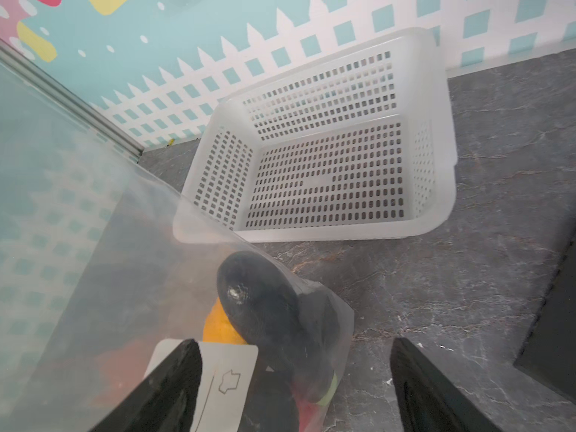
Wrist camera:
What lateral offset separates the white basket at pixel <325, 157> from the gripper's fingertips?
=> right: 5.5 cm
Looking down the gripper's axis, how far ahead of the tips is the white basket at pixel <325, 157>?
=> ~35.9 cm
